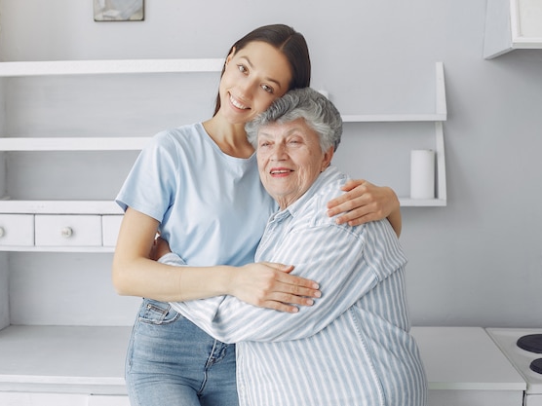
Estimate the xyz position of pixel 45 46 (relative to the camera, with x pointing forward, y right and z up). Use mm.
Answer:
(2422, -819, 570)

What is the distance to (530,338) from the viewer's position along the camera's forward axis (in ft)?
7.22

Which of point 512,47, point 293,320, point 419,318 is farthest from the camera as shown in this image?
point 419,318

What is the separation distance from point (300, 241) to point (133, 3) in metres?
1.40

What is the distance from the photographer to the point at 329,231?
4.40 feet

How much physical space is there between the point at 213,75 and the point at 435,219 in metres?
0.95

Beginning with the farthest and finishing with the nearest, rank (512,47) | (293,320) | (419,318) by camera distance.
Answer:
(419,318)
(512,47)
(293,320)

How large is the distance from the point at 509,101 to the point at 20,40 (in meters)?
1.76

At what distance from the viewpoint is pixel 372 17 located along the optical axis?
2.34 m

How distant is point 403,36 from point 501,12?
0.34 m

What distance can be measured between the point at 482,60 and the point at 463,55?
69mm

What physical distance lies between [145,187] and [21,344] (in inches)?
42.9

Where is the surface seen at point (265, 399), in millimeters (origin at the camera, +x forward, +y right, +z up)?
(1402, -11, -413)

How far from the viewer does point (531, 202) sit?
2.38m

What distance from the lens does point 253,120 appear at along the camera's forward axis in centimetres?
153

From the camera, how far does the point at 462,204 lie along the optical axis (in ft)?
7.85

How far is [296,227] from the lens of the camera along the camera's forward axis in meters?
1.39

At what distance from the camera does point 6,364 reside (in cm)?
210

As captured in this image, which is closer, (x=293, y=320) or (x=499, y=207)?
(x=293, y=320)

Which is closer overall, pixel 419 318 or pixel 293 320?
pixel 293 320

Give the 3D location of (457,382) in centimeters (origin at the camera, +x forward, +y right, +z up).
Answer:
(187, 52, -50)

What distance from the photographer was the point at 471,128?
2363 millimetres

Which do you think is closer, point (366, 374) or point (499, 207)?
point (366, 374)
